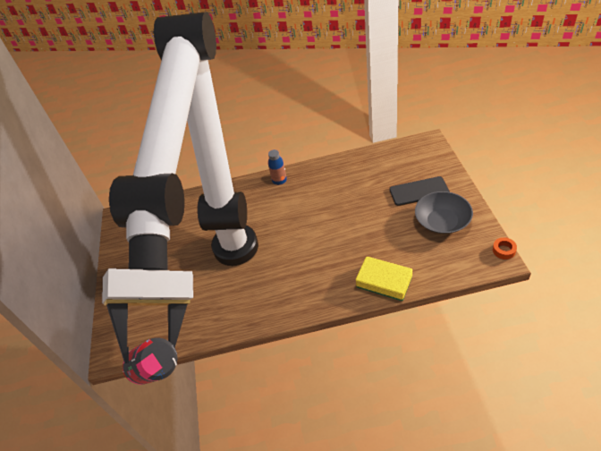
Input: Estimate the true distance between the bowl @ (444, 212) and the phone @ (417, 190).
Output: From the bowl @ (444, 212) to the phone @ (417, 190) it is 0.1 meters.
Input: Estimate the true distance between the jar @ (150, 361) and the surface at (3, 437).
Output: From the jar @ (150, 361) to the surface at (3, 437) it is 1.8 meters.
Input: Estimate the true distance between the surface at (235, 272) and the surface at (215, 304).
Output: From the surface at (235, 272) to the surface at (215, 304) it is 0.1 meters.
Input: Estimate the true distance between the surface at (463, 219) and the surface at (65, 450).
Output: From the surface at (463, 219) to the surface at (65, 450) it is 1.8 meters.
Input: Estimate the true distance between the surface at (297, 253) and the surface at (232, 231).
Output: From the surface at (297, 253) to the surface at (232, 231) it is 0.2 meters.
